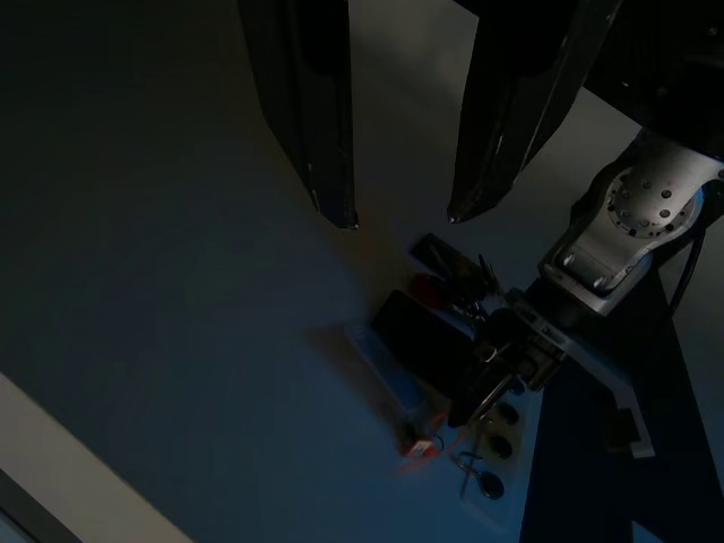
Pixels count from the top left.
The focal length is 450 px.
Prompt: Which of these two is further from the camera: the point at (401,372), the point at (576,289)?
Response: the point at (401,372)

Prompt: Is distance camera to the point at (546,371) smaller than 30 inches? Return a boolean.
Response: true

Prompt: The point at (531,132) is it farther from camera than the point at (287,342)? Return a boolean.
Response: false

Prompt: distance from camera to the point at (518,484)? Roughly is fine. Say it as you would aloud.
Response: fifteen inches

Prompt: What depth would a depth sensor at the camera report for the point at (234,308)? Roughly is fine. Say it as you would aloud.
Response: fourteen inches

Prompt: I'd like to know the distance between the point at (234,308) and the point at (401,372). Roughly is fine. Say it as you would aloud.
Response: six inches

